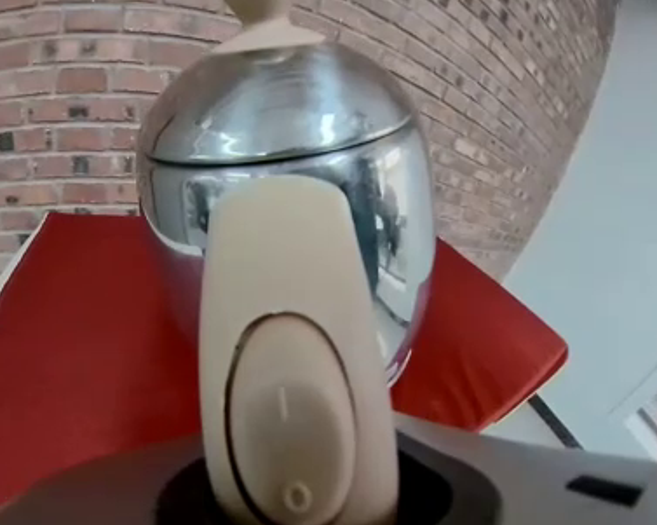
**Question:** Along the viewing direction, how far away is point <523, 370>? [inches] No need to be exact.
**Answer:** 17 inches

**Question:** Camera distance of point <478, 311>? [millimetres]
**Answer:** 580 millimetres

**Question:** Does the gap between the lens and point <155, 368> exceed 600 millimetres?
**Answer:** no

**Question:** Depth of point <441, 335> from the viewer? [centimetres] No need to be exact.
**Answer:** 46 centimetres

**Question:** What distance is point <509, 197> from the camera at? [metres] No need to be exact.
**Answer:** 1.12 metres

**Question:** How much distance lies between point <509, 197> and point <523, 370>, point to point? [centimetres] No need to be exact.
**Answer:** 100 centimetres

